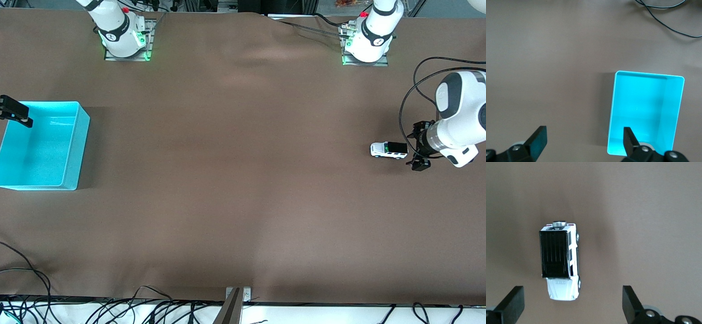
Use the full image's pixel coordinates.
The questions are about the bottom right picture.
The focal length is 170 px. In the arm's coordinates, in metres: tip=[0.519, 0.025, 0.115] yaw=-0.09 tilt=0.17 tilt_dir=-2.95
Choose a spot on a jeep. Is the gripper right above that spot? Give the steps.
Jeep: pixel (559, 260)
Spot straight below the gripper: (589, 252)
Gap right in the image ≈ -0.037 m
Gap up in the image ≈ 0.003 m
Image right, in the arm's axes = (cos(yaw), sin(yaw)) = (cos(-0.09), sin(-0.09)) = (0.996, -0.090)
Image up, in the arm's axes = (-sin(yaw), cos(yaw)) = (0.090, 0.996)
Move = gap right × image right + gap up × image up = -0.037 × (0.996, -0.090) + 0.003 × (0.090, 0.996) = (-0.037, 0.006) m
Goal = tip + move = (0.519, 0.025) + (-0.037, 0.006) = (0.482, 0.031) m
Distance to move = √((-0.037)² + 0.006²) = 0.037 m
Lined up (within 0.02 m)? 0.037 ≥ 0.02, so no
